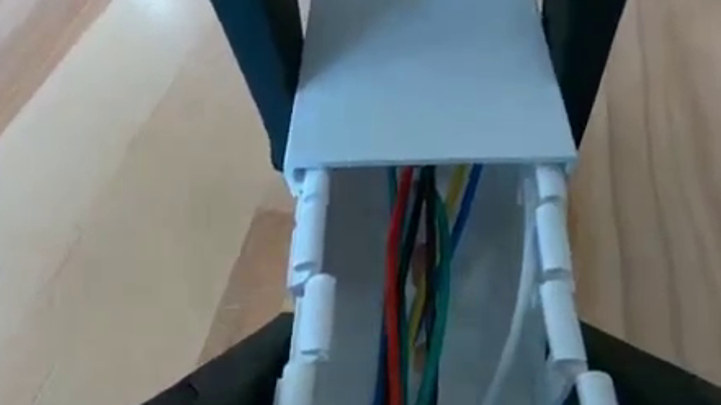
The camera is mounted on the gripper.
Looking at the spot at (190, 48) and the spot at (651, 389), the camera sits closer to the spot at (651, 389).
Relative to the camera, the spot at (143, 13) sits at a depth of 25 centimeters.
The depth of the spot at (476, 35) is 12 centimeters.
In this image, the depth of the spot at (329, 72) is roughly 11 centimeters.
